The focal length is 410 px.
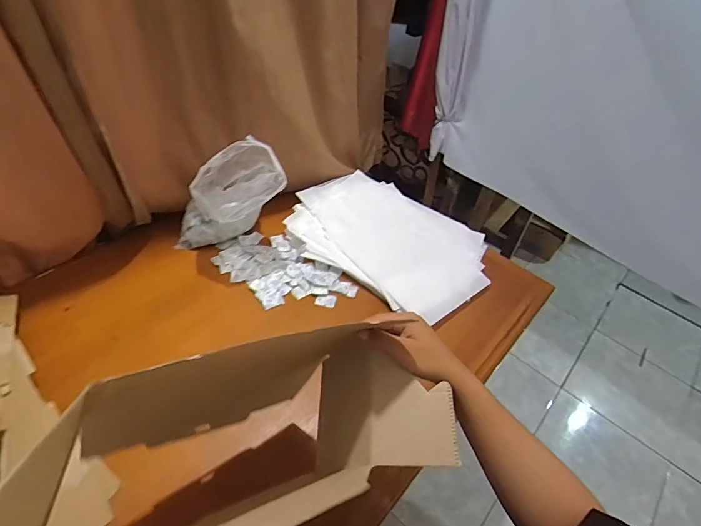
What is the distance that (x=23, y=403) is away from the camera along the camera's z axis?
1.989ft

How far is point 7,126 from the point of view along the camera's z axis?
24.25 inches

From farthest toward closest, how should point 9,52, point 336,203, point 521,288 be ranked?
point 336,203 → point 521,288 → point 9,52

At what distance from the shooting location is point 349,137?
1.056 metres

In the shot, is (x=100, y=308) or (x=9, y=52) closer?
(x=9, y=52)

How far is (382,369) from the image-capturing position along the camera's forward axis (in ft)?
1.469

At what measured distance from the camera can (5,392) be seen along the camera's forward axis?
604 mm

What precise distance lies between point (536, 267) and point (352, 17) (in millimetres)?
1606

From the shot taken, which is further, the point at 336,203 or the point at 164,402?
the point at 336,203

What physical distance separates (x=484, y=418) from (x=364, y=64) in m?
0.971

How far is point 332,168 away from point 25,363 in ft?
2.394

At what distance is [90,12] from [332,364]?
63.1 centimetres

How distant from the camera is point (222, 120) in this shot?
0.829 meters

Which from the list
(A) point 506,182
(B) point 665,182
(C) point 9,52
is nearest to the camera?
(C) point 9,52

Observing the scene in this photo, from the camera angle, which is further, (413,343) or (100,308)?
(100,308)

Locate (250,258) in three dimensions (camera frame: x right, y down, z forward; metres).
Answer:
(-0.218, -0.009, 0.890)

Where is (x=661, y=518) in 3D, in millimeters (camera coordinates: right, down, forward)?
(914, 751, 1205)

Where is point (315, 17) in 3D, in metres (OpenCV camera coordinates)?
(-0.070, -0.487, 0.814)

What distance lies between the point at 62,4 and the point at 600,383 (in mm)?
1789

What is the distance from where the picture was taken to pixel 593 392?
1487mm

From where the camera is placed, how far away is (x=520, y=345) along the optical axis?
1.641m

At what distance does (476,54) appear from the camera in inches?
43.18

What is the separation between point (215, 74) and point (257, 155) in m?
0.163
